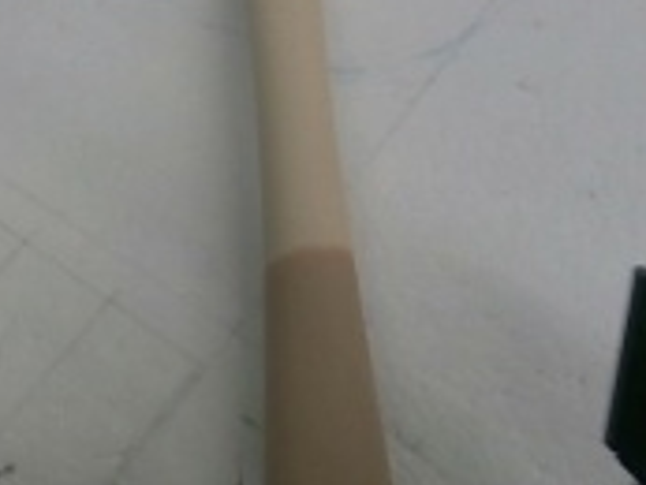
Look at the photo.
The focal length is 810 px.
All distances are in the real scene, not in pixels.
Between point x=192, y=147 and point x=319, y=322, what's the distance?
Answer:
0.045 m
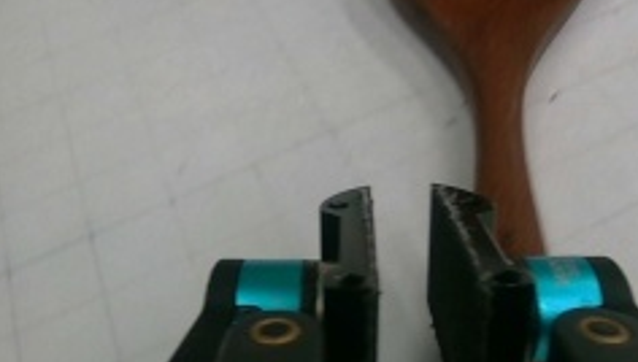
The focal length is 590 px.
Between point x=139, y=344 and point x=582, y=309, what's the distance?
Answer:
0.107 m
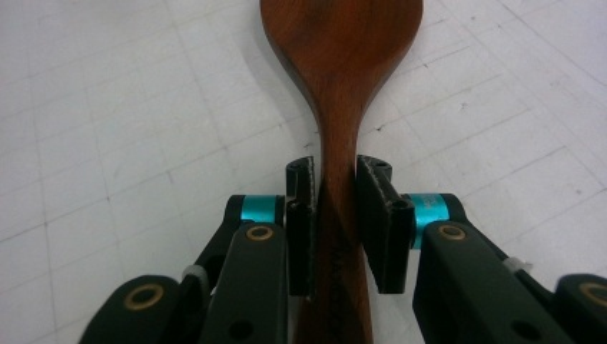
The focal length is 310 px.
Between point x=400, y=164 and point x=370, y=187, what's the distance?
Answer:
0.044 m
